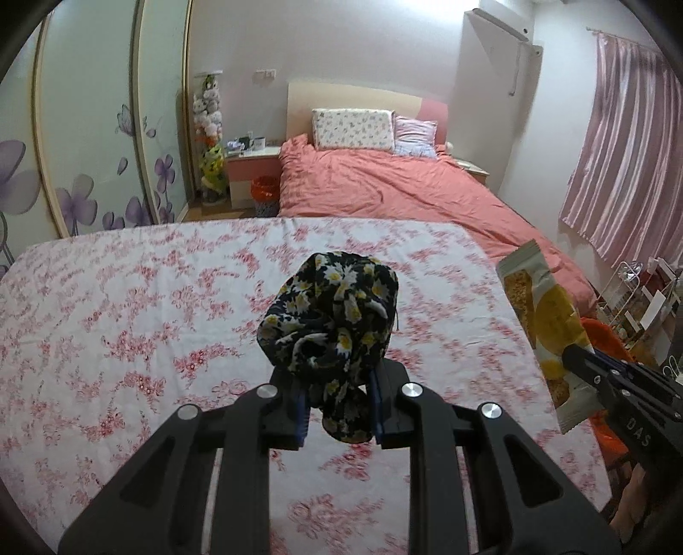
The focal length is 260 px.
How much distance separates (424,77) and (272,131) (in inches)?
57.51

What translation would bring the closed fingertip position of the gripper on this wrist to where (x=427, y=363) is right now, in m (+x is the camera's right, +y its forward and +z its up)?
(0.088, 0.117, -0.051)

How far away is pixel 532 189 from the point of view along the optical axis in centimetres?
223.2

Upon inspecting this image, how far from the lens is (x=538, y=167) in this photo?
208.1 centimetres

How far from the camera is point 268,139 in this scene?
193.9 centimetres

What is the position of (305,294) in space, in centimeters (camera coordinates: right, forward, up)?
(-1.4, 9.9, -0.6)

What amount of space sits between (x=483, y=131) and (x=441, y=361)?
115.56 inches

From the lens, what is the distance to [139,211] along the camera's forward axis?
1.158 m

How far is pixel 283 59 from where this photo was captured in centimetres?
150.5

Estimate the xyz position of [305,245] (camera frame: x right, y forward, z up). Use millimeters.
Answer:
(-52, 382, 49)

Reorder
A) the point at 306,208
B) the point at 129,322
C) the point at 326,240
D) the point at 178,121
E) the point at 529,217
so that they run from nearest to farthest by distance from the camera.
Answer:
the point at 129,322
the point at 326,240
the point at 306,208
the point at 178,121
the point at 529,217

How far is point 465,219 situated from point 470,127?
1.779 metres

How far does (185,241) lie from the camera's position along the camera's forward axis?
14.49 inches

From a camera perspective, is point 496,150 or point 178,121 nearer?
point 178,121

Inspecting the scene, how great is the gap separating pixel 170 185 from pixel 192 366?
187.0 cm

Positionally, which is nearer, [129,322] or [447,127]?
[129,322]

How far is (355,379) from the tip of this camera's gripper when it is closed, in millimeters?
42

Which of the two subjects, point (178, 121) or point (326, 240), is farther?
point (178, 121)

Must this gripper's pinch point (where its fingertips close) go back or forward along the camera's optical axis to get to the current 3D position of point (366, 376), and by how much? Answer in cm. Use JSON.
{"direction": "back", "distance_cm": 4.1}

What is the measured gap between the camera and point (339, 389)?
87 millimetres

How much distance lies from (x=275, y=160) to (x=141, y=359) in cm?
182.4

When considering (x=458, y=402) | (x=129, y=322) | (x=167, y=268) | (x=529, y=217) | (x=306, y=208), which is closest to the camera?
(x=458, y=402)

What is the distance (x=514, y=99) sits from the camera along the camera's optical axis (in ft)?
6.358

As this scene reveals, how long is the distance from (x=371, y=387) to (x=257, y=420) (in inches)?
1.53

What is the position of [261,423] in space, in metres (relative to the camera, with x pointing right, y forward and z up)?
(-0.022, 0.063, -0.040)

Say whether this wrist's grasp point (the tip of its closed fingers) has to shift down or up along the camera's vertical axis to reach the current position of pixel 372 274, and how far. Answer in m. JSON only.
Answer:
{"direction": "up", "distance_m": 0.037}

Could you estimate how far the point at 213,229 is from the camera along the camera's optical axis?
400mm
